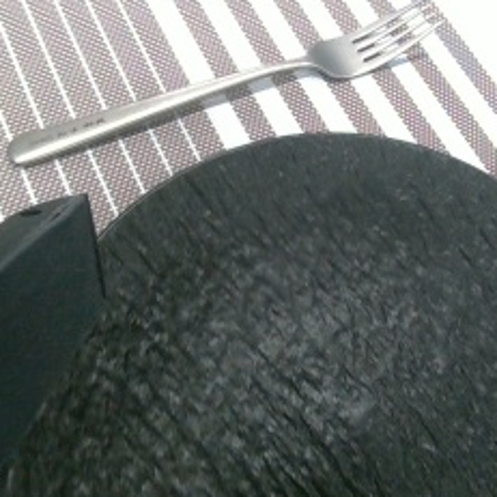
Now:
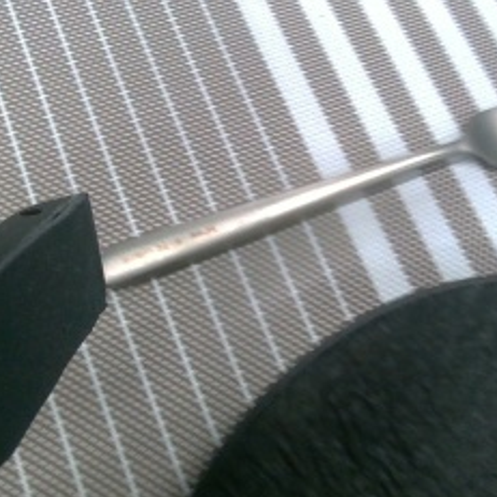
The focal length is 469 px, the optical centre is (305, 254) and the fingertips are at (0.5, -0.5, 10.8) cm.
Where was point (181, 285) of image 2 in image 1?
[78, 164]
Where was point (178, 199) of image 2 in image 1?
[74, 97]
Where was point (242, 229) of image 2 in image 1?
[127, 122]
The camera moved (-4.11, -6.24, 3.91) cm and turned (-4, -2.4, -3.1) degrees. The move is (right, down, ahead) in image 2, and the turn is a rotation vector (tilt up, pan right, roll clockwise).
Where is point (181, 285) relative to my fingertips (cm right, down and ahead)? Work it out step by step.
Match in image 1: (78, 164)
Lens distortion: small
Corrected for the turn = (78, 164) rotated by (4, 2.4, 3.1) degrees = (104, 120)
Parallax in y = 120 - 285 = -165 px
Pixels from centre = 120 - 254 = -134 px
Depth = (focal length * move down - pixels from centre * move ahead) / parallax = (469 * (-6.24) - (-134) * 3.91) / (-165) = (-2926.56 - (-523.94)) / (-165) = -2402.62 / (-165) = 14.6 cm
Right of the camera = (x - centre x) * depth / focal length = (181 - 305) * 14.6 / 469 = -3.9 cm
Down from the camera = (y - centre y) * depth / focal length = (285 - 254) * 14.6 / 469 = 1.0 cm
From the fingertips = (right, down, depth) - fingertips = (-3.9, 1.0, 14.6) - (0.5, -0.5, 10.8) = (-4.4, 1.5, 3.8) cm
Would the fingertips close on that exact spot? no
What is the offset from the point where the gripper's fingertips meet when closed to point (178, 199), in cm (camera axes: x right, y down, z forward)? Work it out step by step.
Match in image 1: (74, 97)
Lens distortion: small
Corrected for the turn = (74, 97) rotated by (4, 2.4, 3.1) degrees = (102, 51)
Parallax in y = 51 - 199 = -148 px
Pixels from centre = 51 - 254 = -203 px
Depth = (focal length * move down - pixels from centre * move ahead) / parallax = (469 * (-6.24) - (-203) * 3.91) / (-148) = (-2926.56 - (-793.73)) / (-148) = -2132.83 / (-148) = 14.4 cm
Right of the camera = (x - centre x) * depth / focal length = (178 - 305) * 14.4 / 469 = -3.9 cm
Down from the camera = (y - centre y) * depth / focal length = (199 - 254) * 14.4 / 469 = -1.7 cm
From the fingertips = (right, down, depth) - fingertips = (-3.9, -1.7, 14.4) - (0.5, -0.5, 10.8) = (-4.4, -1.2, 3.6) cm
Would the fingertips close on that exact spot? no
